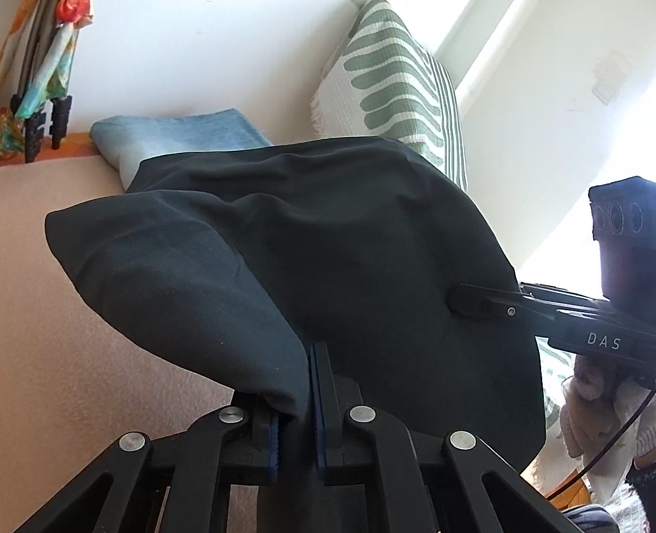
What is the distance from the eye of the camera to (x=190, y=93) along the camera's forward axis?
16.58 inches

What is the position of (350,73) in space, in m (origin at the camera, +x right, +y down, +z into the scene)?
(0.050, -0.363, 0.535)

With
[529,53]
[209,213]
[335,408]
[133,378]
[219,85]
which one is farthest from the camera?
[529,53]

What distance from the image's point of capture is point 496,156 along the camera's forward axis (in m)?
1.120

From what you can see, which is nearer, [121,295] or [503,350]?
[121,295]

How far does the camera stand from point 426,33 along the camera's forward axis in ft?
2.394

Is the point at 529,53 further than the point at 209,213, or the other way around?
the point at 529,53

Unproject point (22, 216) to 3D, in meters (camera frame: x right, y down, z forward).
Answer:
(-0.273, -0.047, 0.192)

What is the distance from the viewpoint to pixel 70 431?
126 millimetres

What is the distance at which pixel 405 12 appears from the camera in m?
0.603

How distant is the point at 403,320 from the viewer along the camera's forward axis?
14.9 cm

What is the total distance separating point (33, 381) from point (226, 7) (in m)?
0.506

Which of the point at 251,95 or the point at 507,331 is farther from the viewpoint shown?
the point at 251,95

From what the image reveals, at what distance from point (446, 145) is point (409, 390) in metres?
0.800

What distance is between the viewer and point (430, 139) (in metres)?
0.624

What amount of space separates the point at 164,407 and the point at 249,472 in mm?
150

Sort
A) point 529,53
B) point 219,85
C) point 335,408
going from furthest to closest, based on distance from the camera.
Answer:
1. point 529,53
2. point 219,85
3. point 335,408

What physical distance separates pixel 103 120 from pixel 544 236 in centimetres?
142.1

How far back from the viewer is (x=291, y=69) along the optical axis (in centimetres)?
53.6

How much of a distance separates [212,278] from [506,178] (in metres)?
1.323

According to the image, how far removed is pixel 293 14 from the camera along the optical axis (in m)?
0.434

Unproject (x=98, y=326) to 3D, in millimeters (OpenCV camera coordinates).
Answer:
(-162, 44, 186)

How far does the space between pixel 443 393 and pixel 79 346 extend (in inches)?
8.83
